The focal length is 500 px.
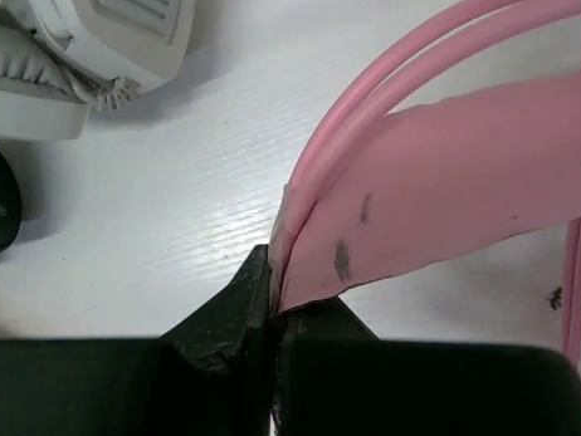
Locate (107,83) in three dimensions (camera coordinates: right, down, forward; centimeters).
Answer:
(-8.2, -6.0, 22.1)

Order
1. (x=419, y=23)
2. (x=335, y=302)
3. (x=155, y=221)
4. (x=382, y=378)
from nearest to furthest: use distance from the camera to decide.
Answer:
1. (x=382, y=378)
2. (x=335, y=302)
3. (x=419, y=23)
4. (x=155, y=221)

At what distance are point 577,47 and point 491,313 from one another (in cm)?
12.8

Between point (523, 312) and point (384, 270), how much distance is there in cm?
17.0

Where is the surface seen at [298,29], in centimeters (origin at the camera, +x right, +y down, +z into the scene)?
(0.4, -9.5, 24.6)

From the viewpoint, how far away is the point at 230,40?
0.845 feet

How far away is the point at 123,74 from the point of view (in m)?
0.218

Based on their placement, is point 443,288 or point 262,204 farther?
point 262,204

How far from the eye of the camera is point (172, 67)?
0.230m

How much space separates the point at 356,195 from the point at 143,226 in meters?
0.207

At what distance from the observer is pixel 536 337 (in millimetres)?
231

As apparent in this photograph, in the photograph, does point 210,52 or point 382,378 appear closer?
point 382,378

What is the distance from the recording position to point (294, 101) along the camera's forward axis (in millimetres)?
251

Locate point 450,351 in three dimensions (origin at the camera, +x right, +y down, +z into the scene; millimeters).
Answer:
(11, 9, 34)

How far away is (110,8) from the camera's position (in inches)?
7.76

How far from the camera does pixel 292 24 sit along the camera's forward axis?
0.809ft

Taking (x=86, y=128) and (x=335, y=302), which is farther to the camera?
(x=86, y=128)

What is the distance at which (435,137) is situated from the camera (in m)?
0.103

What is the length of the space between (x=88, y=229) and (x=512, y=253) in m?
0.235

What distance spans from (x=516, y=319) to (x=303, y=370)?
230 mm

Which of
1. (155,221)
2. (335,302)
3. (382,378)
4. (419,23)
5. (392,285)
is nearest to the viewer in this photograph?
(382,378)

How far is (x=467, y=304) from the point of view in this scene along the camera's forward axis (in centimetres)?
23.9

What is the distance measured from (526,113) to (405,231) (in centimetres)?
3.5
